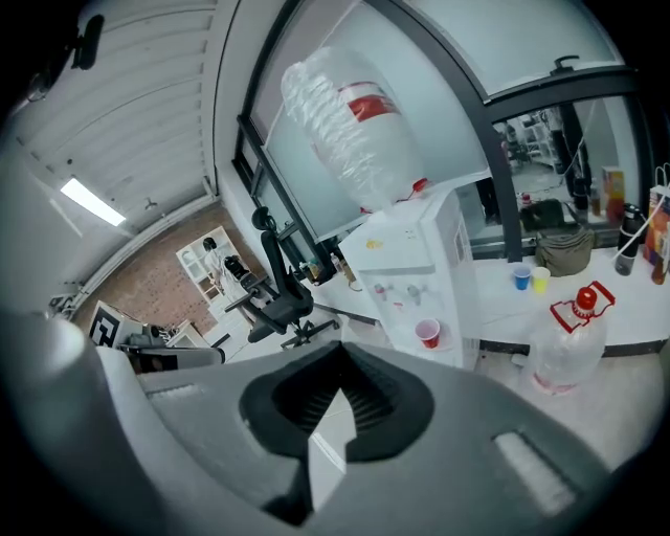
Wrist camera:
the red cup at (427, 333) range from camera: 0.42 metres
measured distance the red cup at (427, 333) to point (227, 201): 3.65 metres
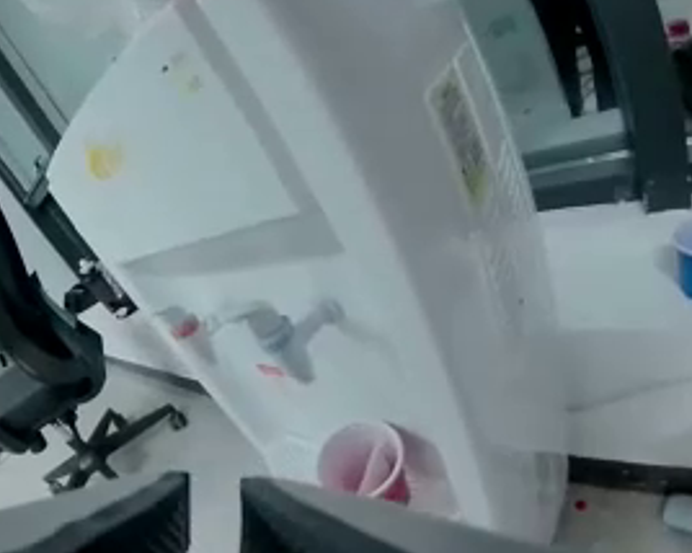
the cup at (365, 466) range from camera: 0.33 metres
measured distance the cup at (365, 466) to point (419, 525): 0.26 metres
